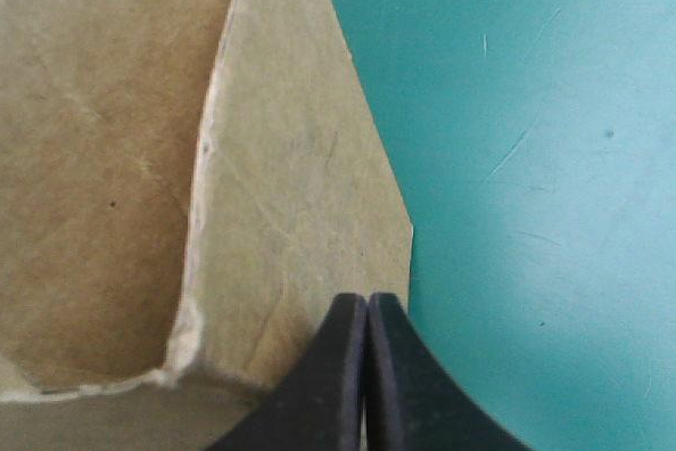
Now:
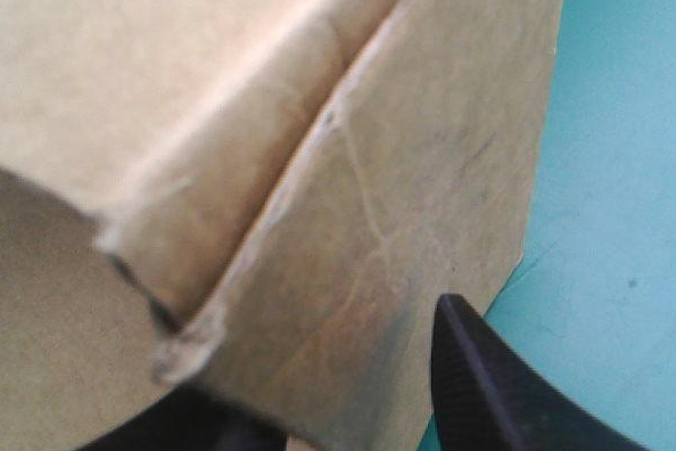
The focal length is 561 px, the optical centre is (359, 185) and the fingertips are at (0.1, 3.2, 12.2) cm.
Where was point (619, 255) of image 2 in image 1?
[595, 112]
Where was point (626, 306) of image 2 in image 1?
[606, 154]
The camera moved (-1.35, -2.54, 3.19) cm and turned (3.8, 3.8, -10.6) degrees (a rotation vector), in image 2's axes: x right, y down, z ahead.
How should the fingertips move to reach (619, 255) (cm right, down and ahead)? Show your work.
Same point in image 1: (595, 112)
Lens distortion: small
With the camera's turn undone = (595, 112) rotated by (-3.8, -3.8, 10.6) degrees = (557, 191)
Parallax in y = 191 - 255 = -64 px
Pixels from centre = 191 - 185 = 6 px
Depth = (focal length * move down - pixels from centre * move ahead) / parallax = (561 * (-2.54) - 6 * 3.19) / (-64) = (-1424.94 - 19.14) / (-64) = -1444.08 / (-64) = 22.6 cm
Right of the camera = (x - centre x) * depth / focal length = (619 - 359) * 22.6 / 561 = 10.5 cm
Down from the camera = (y - centre y) * depth / focal length = (255 - 185) * 22.6 / 561 = 2.8 cm
From the fingertips = (right, down, depth) - fingertips = (10.5, 2.8, 22.6) - (0.1, 3.2, 12.2) = (10.4, -0.4, 10.4) cm
Would closing now pinch that exact spot? no
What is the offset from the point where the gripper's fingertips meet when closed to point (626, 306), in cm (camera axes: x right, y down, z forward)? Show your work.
Same point in image 1: (606, 154)
Lens distortion: small
With the camera's turn undone = (606, 154) rotated by (-3.8, -3.8, 10.6) degrees = (561, 233)
Parallax in y = 233 - 306 = -73 px
Pixels from centre = 233 - 185 = 48 px
Depth = (focal length * move down - pixels from centre * move ahead) / parallax = (561 * (-2.54) - 48 * 3.19) / (-73) = (-1424.94 - 153.12) / (-73) = -1578.06 / (-73) = 21.6 cm
Right of the camera = (x - centre x) * depth / focal length = (626 - 359) * 21.6 / 561 = 10.3 cm
Down from the camera = (y - centre y) * depth / focal length = (306 - 185) * 21.6 / 561 = 4.7 cm
From the fingertips = (right, down, depth) - fingertips = (10.3, 4.7, 21.6) - (0.1, 3.2, 12.2) = (10.2, 1.5, 9.4) cm
Would closing now pinch that exact spot? no
